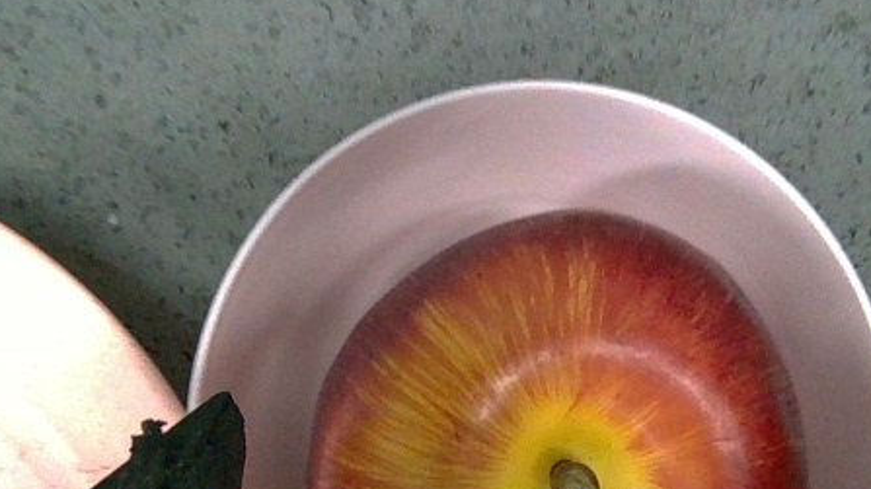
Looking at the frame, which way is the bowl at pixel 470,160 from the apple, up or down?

up

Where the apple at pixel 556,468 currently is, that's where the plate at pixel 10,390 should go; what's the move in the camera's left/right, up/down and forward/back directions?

right: 107 mm, down: 1 mm, back: 60 mm

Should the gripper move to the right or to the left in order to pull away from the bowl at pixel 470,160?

right

